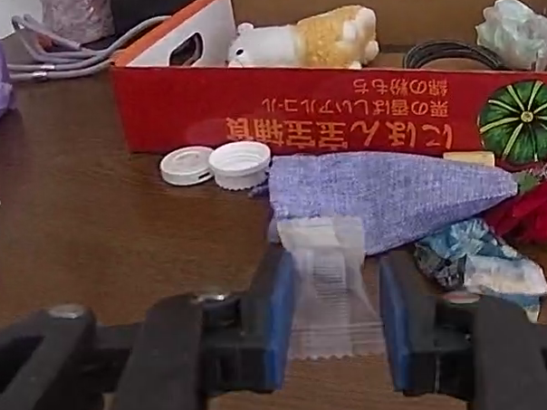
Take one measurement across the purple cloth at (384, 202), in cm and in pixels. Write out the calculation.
Actual size ≈ 12.0 cm
Edge pixels: (271, 202), (499, 202)
Size in pixels = 499 - 271 = 228 px
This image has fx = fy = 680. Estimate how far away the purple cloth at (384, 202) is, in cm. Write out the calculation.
Depth = focal length · actual size / size in pixels = 680 · 12.0 / 228 = 35.8 cm
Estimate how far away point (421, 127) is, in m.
0.42
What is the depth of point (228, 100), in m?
0.44
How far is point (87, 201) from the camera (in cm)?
42.3
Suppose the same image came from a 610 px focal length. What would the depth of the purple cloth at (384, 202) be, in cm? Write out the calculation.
Depth = focal length · actual size / size in pixels = 610 · 12.0 / 228 = 32.1 cm
